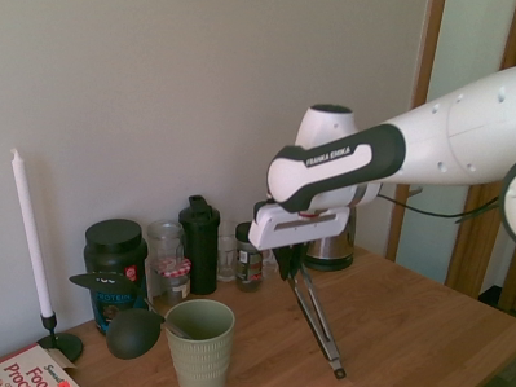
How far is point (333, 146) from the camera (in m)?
0.655
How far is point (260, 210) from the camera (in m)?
0.883
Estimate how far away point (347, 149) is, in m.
0.632
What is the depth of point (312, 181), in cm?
69.5
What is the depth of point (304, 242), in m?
0.972
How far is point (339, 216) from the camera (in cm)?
95.9
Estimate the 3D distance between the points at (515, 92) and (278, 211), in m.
0.455
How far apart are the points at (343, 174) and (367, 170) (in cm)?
3.9
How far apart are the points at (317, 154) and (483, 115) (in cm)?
22.0
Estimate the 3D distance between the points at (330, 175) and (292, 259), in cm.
33.9
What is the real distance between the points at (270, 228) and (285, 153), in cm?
18.1
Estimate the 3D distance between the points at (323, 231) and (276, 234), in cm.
10.9
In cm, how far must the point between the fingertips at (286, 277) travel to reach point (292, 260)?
4.4
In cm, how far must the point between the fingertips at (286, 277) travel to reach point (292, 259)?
5.5
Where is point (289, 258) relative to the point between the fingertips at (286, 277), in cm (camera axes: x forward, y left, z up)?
-4.9, 0.3, 3.8
